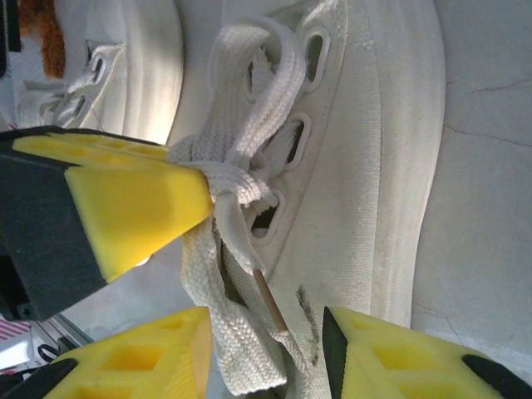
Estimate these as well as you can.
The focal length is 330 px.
> left/right distance from the fingertips to the shoe near (125,91)
[A] 10 cm left
[B] 10 cm right
A
> Tell me how much farther the gripper must advance to line up with the shoe near (125,91).
[A] 18 cm
[B] 31 cm
[C] 53 cm
[D] 10 cm
A
> Should the gripper go up or down in the onboard camera view so it's aimed squarely at the shoe near (125,91)?
[A] up
[B] down
A
